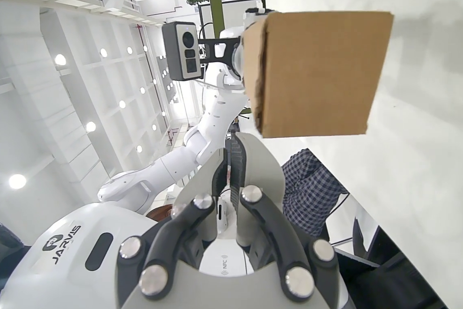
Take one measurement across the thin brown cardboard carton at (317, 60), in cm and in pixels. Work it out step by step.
Actual span: about 9.3 cm
Edges: (317, 12), (319, 135)
Apparent span = sqrt((319 - 317)^2 + (135 - 12)^2) = 123 px
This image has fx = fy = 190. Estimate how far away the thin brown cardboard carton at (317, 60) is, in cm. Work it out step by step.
Depth = focal length * actual span / apparent span = 190 * 9.3 / 123 = 14.4 cm
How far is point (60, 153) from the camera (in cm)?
351.9
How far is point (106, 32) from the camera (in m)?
4.83
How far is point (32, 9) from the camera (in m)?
3.29
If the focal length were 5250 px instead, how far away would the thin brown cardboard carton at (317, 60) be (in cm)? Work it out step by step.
Depth = focal length * actual span / apparent span = 5250 * 9.3 / 123 = 397.0 cm
